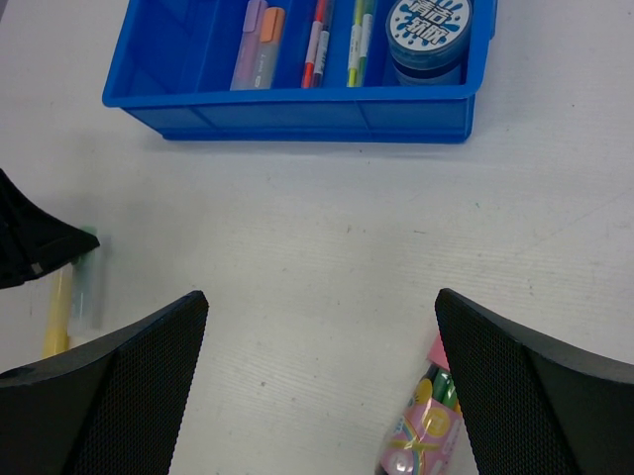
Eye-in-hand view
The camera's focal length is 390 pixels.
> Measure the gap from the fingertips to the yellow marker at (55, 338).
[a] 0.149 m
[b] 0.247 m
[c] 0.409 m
c
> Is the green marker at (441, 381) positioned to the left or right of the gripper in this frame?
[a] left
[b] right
b
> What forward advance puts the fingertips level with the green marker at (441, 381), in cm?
1.7 cm
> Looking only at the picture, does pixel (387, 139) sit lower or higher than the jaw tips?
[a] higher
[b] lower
a
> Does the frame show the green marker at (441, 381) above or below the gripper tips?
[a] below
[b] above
a
